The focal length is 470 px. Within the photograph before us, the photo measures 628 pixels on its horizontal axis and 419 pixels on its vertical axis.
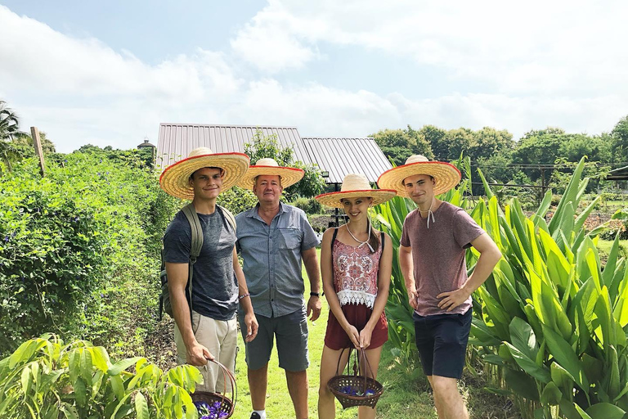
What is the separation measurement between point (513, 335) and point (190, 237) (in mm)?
2005

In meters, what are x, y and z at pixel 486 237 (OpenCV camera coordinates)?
(0.97, 0.16, 2.64)

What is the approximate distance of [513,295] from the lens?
9.96 feet

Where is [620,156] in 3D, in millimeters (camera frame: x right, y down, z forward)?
(35428, -6102, 54312)

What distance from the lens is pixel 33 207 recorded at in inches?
110

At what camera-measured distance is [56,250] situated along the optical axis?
2.78m

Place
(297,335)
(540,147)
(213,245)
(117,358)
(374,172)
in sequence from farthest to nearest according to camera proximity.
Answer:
(540,147)
(374,172)
(117,358)
(297,335)
(213,245)

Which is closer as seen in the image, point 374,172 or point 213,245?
point 213,245

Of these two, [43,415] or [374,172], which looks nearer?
[43,415]

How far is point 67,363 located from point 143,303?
3224 millimetres

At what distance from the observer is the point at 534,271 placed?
277 cm

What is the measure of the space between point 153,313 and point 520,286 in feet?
12.6

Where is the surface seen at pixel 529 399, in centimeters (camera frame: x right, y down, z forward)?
(142, 126, 310)

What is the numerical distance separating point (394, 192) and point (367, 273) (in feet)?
2.01

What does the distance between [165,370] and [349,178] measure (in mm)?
2777

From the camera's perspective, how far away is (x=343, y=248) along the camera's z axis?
2996 millimetres

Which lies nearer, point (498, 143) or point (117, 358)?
point (117, 358)

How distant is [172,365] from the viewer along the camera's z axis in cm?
450

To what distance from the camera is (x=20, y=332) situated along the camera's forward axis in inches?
104

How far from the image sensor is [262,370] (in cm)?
326

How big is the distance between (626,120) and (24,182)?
6858cm

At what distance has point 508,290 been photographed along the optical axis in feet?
10.1

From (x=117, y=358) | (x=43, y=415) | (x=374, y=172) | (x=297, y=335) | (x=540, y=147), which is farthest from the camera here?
(x=540, y=147)
